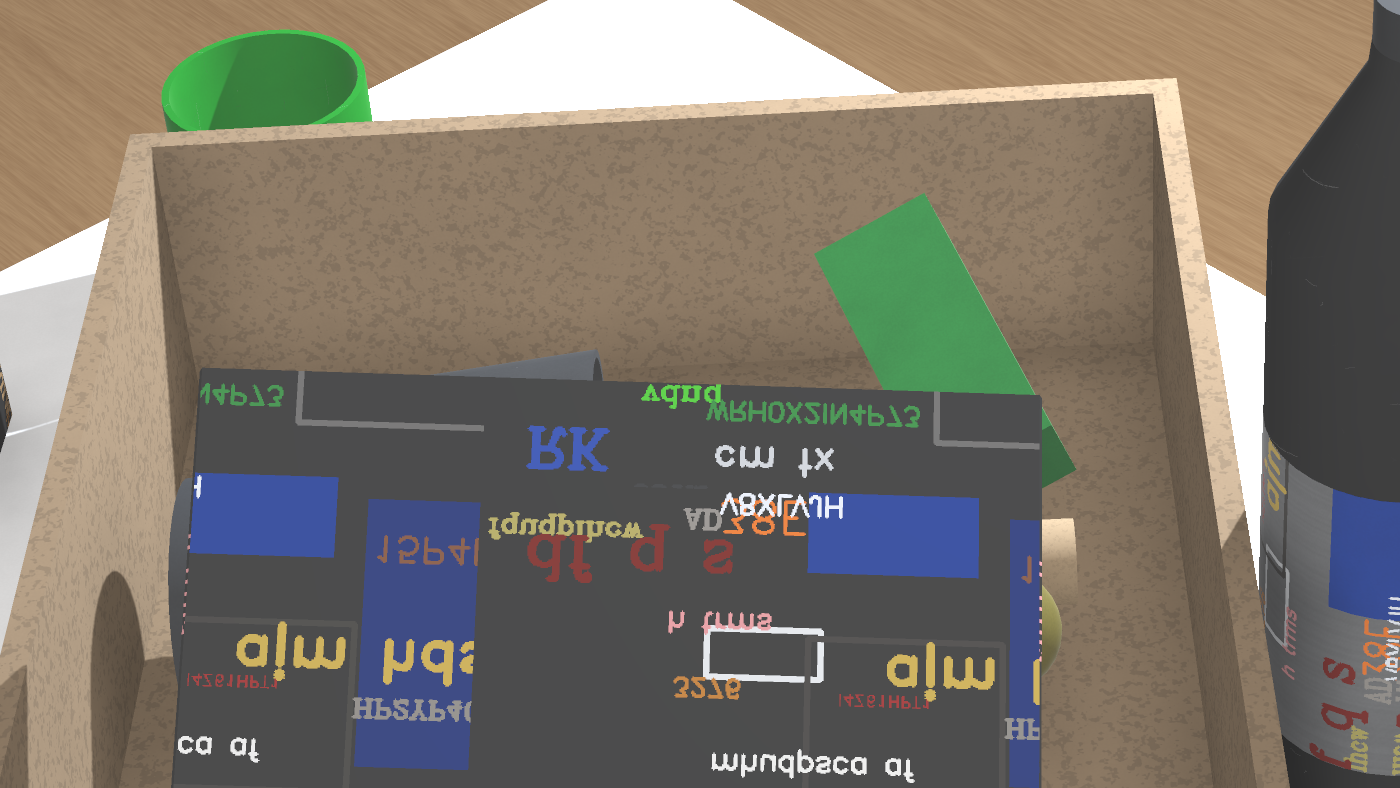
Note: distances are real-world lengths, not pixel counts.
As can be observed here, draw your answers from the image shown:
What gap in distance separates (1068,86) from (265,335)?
0.332m

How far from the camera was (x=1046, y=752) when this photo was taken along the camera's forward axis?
127.1 cm

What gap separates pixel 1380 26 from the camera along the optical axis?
1067mm

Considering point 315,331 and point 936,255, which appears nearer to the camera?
point 936,255

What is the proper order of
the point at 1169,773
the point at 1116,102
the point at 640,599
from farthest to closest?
the point at 1116,102
the point at 1169,773
the point at 640,599

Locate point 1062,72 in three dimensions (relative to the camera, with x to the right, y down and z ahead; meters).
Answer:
(0.302, -0.268, 3.057)

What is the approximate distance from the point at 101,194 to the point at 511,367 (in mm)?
1715

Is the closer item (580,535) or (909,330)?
(580,535)

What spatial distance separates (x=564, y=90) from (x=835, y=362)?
244 mm

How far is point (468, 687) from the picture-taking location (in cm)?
110.1

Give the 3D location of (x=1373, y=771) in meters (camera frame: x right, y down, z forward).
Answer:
(0.220, 0.123, 1.198)

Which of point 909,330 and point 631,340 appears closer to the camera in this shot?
point 909,330

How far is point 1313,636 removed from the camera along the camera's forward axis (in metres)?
1.177

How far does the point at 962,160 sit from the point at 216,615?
1.360ft

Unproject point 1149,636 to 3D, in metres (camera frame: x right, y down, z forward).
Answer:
(0.161, 0.087, 1.315)

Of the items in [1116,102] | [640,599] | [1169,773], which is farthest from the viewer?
[1116,102]

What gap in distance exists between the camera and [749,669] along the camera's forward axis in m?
1.104

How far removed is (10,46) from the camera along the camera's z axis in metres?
3.215

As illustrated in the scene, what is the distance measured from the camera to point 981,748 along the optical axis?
1.099 meters

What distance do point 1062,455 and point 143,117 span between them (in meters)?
1.924

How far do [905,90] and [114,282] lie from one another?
5.823 ft

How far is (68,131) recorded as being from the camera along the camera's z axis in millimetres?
3099

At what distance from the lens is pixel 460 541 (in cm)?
111.3
